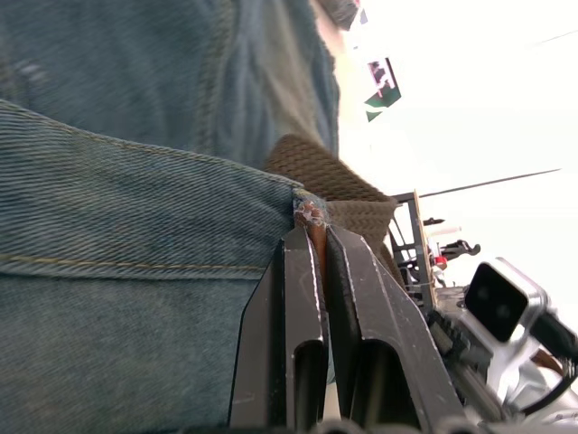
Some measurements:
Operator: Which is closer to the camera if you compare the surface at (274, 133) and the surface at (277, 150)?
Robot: surface at (277, 150)
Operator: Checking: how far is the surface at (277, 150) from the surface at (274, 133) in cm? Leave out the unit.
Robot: 7.9
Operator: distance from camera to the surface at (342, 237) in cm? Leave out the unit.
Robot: 8.5
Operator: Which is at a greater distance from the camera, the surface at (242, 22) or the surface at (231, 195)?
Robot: surface at (242, 22)
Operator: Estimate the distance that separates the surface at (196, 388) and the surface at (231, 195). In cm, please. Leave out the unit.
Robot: 5.9
